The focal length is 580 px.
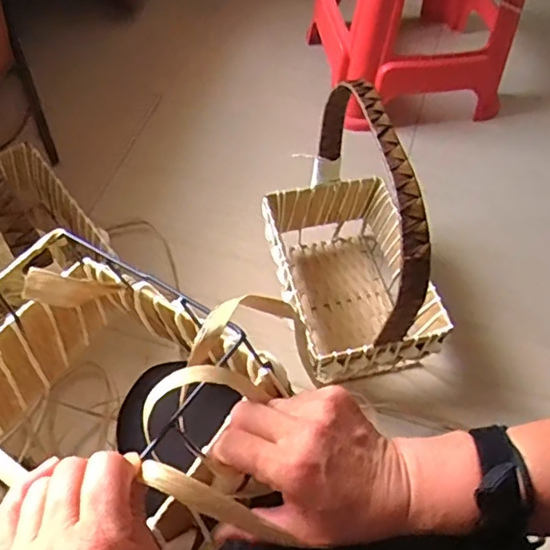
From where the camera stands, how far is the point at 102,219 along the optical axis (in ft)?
4.191

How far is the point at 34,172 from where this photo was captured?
111.7 centimetres

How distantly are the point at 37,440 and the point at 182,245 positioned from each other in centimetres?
45.1

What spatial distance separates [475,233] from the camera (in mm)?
1193

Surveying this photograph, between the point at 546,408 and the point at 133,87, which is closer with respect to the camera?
the point at 546,408

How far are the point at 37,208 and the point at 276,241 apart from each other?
51.6cm

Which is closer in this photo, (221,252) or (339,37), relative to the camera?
(221,252)

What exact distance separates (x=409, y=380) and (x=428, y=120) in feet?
2.547

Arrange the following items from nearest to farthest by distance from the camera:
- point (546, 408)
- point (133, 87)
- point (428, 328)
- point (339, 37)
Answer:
point (428, 328) < point (546, 408) < point (339, 37) < point (133, 87)

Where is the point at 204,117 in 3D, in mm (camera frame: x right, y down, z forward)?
(-171, -379, 1397)

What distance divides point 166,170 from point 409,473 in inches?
43.09

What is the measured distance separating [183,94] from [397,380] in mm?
880

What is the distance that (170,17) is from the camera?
5.292ft

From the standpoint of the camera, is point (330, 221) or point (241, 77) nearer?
point (330, 221)

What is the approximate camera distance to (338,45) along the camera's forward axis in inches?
53.55

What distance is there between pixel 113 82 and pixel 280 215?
0.699m

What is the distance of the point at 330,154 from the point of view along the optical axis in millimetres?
1025

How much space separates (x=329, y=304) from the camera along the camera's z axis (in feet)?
3.657

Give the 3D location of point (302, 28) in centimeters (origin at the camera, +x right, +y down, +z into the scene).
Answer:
(7.2, -64.2, 150.8)

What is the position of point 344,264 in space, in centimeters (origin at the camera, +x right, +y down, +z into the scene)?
(14.0, -2.2, 115.8)

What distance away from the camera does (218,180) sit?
4.302 ft

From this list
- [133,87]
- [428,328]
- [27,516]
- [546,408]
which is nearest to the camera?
[27,516]

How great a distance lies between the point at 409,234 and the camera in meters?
0.705
